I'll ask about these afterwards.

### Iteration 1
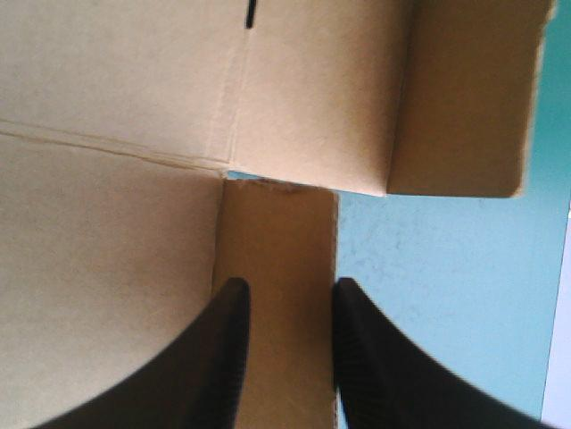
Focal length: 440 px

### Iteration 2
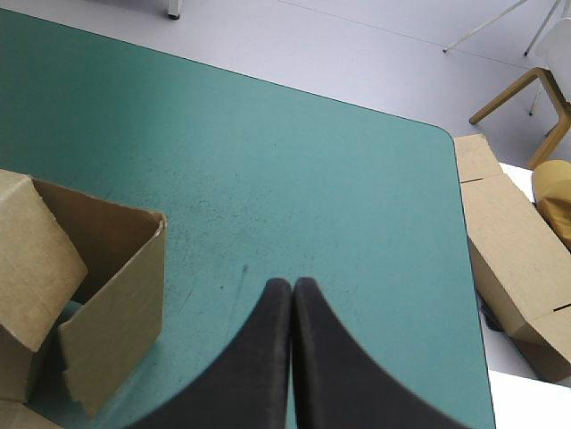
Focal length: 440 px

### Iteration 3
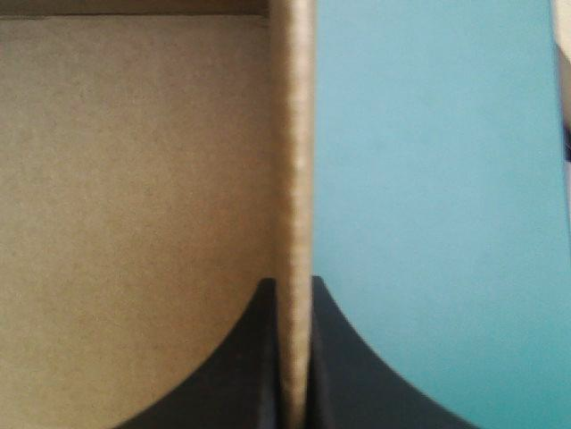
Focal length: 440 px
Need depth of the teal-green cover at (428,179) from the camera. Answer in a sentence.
The distance from the camera to the teal-green cover at (428,179) is 27.2 centimeters.
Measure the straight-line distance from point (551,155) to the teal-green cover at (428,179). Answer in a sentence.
The actual distance between point (551,155) and the teal-green cover at (428,179) is close to 8.2 centimeters.
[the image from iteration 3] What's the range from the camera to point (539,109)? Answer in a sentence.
From the lens, point (539,109) is about 28.3 centimeters away.
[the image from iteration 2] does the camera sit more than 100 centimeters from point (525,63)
yes
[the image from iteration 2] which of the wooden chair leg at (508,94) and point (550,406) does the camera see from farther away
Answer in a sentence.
Checking the wooden chair leg at (508,94) against point (550,406), the farther from the camera turns out to be the wooden chair leg at (508,94).
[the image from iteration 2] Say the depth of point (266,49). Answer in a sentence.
The z-distance from the camera to point (266,49) is 230.0 centimeters.
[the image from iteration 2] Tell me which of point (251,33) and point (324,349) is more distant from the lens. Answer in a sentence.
Of point (251,33) and point (324,349), the one sitting further away is point (251,33).
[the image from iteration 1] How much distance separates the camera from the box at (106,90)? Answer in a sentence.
Looking through the camera, the box at (106,90) is about 16.4 centimeters away.
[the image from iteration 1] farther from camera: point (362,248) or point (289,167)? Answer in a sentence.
Between point (362,248) and point (289,167), the more distant from the lens is point (362,248).
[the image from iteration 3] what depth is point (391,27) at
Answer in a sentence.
Point (391,27) lies at roughly 27.9 centimeters from the camera.
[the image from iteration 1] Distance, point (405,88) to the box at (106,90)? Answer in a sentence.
As the crow flies, point (405,88) to the box at (106,90) is 16.8 centimeters.
